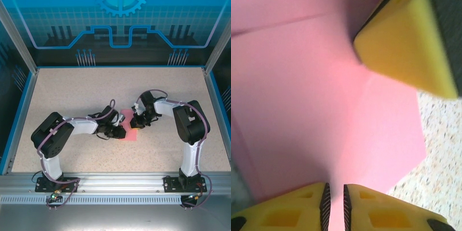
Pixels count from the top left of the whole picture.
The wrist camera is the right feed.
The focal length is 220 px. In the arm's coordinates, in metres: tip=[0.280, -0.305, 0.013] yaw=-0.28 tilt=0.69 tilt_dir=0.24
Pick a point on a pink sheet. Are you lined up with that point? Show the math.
Pink sheet: pixel (293, 102)
Going straight down, the gripper lands at: (331, 191)
Gap right in the picture: about -0.016 m
Gap up in the picture: about 0.039 m
Picture right, in the arm's axes = (cos(yaw), sin(yaw)) = (cos(-0.28), sin(-0.28)) = (0.961, -0.276)
Picture up, in the arm's axes = (-sin(yaw), cos(yaw)) = (0.276, 0.961)
Move = gap right * picture right + gap up * picture up = -0.016 * (0.961, -0.276) + 0.039 * (0.276, 0.961) = (-0.005, 0.042) m
Target = tip + move = (0.280, -0.305) + (-0.005, 0.042) = (0.275, -0.263) m
Length of the move = sqrt((-0.005)^2 + 0.042^2) = 0.042 m
Lined up (within 0.02 m)? 0.042 >= 0.02, so no
